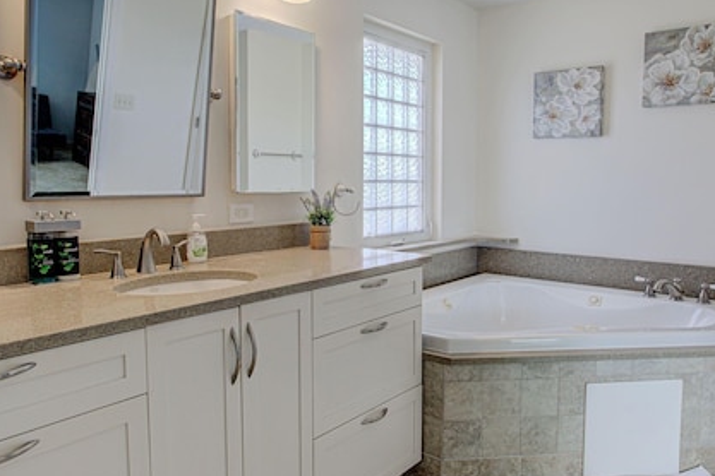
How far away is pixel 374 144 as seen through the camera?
3.13 m

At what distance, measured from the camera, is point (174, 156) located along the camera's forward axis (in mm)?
2016

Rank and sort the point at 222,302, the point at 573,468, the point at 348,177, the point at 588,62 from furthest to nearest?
1. the point at 588,62
2. the point at 348,177
3. the point at 573,468
4. the point at 222,302

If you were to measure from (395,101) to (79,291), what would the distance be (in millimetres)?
2210

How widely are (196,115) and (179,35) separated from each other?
29cm

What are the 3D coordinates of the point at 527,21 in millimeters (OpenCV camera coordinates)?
(1124, -1439, 3590)

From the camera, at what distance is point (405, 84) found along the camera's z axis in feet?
11.0

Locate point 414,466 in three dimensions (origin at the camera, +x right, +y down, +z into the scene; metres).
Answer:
(0.24, 0.96, 2.34)

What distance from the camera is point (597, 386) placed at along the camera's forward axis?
2298 mm

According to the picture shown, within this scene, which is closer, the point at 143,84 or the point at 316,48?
the point at 143,84

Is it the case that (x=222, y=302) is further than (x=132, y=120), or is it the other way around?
(x=132, y=120)

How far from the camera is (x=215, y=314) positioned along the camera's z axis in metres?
1.46

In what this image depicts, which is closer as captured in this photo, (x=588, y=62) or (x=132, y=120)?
(x=132, y=120)

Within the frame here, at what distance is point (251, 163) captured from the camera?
2279mm

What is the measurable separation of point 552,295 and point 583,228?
1.62 feet

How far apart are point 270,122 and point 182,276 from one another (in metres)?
0.80

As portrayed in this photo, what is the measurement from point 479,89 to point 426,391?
2.35m

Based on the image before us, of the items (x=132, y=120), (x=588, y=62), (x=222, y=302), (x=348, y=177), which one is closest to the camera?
(x=222, y=302)

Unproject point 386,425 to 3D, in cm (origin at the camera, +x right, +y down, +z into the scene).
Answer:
(11, 71, 211)

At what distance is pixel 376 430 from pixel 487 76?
2664 millimetres

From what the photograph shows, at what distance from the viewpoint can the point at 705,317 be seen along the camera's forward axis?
9.15ft

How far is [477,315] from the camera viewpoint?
3367 millimetres

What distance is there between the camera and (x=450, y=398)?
2252 mm
